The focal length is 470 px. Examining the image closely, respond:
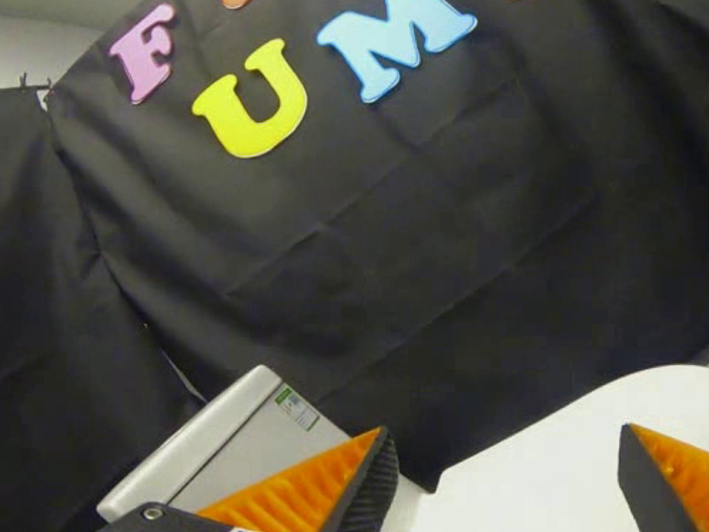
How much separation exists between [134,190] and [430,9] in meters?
0.993

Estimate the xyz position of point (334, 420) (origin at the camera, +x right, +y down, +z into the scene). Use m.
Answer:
(-0.074, 0.448, 1.155)

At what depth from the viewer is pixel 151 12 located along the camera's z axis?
1.353 meters

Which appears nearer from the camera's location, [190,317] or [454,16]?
[454,16]

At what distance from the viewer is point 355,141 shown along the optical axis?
1090mm

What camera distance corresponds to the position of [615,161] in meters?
0.893

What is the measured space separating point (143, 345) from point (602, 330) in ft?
3.804

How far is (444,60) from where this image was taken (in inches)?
39.42

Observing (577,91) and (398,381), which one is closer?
(577,91)

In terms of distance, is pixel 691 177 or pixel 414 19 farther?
pixel 414 19

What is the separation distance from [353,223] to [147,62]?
1013 mm

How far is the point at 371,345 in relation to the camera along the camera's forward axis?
1.108 meters

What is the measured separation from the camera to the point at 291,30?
3.763ft

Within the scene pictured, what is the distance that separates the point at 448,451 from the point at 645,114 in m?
1.070

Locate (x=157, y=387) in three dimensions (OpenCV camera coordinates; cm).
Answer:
(-53.5, 35.0, 110.7)

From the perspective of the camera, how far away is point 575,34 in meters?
0.876

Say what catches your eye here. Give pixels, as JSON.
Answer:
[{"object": "toilet lid", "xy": [572, 507]}]

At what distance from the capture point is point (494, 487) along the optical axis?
1.438 ft
